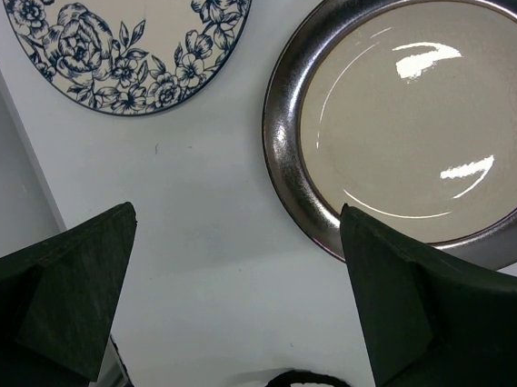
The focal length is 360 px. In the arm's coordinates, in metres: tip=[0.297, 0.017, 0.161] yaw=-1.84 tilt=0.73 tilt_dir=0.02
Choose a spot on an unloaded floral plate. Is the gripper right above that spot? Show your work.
Unloaded floral plate: pixel (129, 32)
Going straight down, the gripper lands at: (286, 163)
Error right in the picture ≈ -0.132 m
Error up in the picture ≈ 0.105 m
Picture right, in the arm's axes = (cos(yaw), sin(yaw)) = (cos(-1.84), sin(-1.84)) = (-0.266, -0.964)
Picture up, in the arm's axes = (-sin(yaw), cos(yaw)) = (0.964, -0.266)
Move = error right × picture right + error up × picture up = -0.132 × (-0.266, -0.964) + 0.105 × (0.964, -0.266) = (0.136, 0.099) m
Target = tip + move = (0.297, 0.017) + (0.136, 0.099) = (0.433, 0.116) m
Distance to move = √(0.136² + 0.099²) = 0.168 m
Lined up (within 0.02 m)? 0.168 ≥ 0.02, so no
